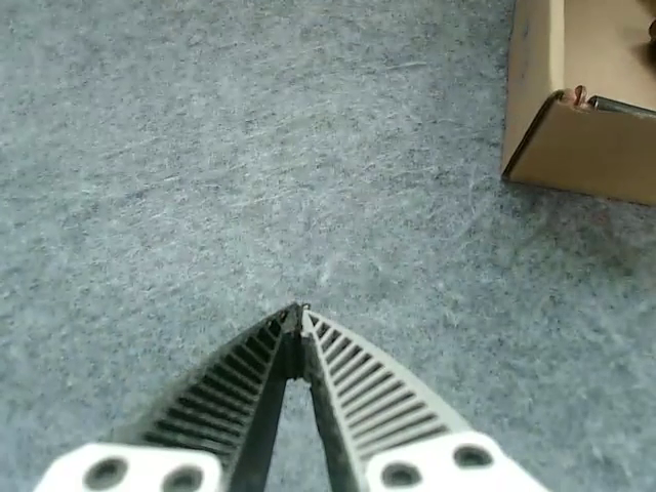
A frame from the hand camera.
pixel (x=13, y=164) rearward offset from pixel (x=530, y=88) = 29 millimetres.
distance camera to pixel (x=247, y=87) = 224 millimetres.
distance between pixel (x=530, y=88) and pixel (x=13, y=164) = 222 millimetres.
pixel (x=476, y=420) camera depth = 157 millimetres.
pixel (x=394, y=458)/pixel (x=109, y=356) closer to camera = Pixel (x=394, y=458).
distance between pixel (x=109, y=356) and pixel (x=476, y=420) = 132 millimetres.
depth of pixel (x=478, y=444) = 77 millimetres.
